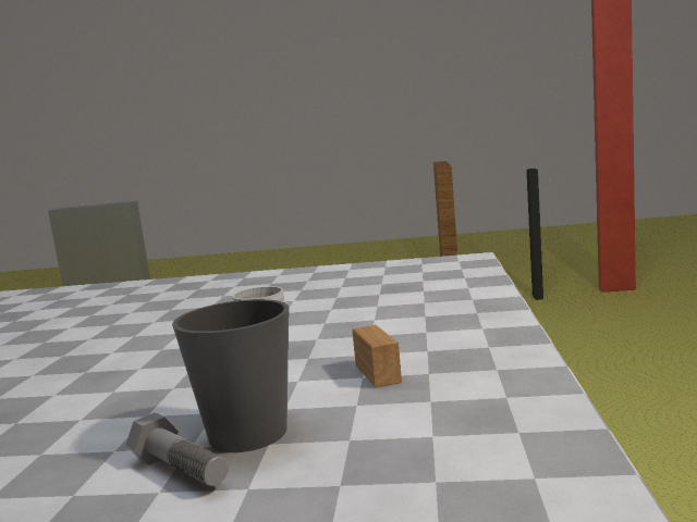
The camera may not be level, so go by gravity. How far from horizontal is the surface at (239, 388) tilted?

About 82°

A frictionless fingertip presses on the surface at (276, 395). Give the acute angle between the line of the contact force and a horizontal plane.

About 8°

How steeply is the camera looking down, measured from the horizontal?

About 11°

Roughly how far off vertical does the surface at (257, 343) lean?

About 8°

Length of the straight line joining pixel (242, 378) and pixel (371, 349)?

About 11 cm

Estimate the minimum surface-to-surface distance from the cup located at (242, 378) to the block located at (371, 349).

About 7 cm

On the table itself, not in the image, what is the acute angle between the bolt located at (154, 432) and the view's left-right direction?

About 44°

